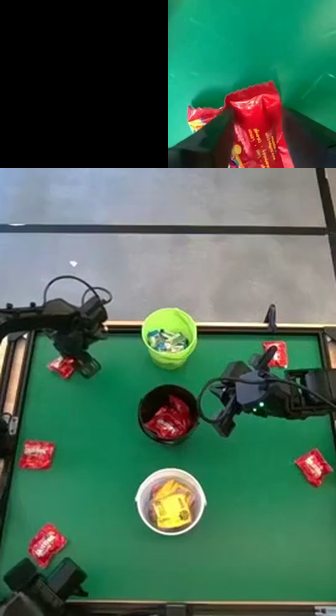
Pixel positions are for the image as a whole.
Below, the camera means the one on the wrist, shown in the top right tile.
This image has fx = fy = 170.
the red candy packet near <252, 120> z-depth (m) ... 0.10
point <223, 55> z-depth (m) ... 0.10
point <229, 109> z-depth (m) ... 0.10
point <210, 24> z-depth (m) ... 0.09
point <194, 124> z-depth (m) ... 0.10
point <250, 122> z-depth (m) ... 0.10
